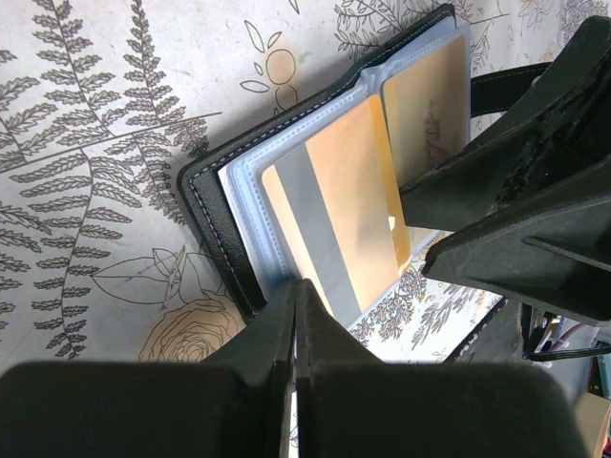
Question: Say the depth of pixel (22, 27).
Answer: 86 mm.

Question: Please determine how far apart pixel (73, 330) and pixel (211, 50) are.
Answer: 85 mm.

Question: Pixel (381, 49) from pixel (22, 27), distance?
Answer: 112 mm.

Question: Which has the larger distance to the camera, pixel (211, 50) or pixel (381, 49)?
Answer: Pixel (381, 49).

